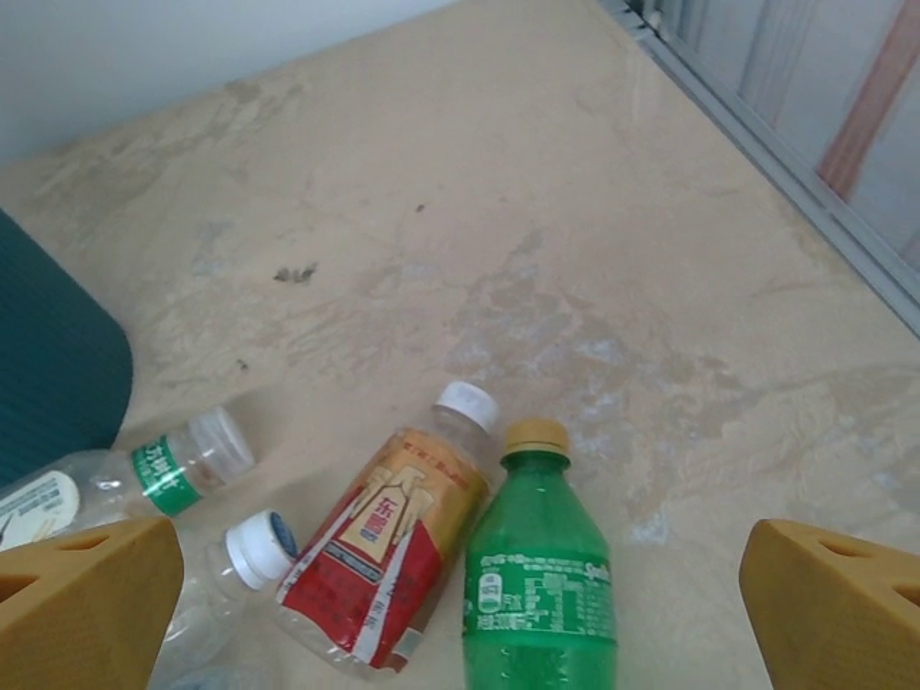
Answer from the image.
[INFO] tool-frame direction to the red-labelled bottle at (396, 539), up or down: Down.
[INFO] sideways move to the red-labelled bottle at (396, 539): 1.1 inches to the left.
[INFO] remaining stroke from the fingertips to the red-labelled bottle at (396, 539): 4.0 inches.
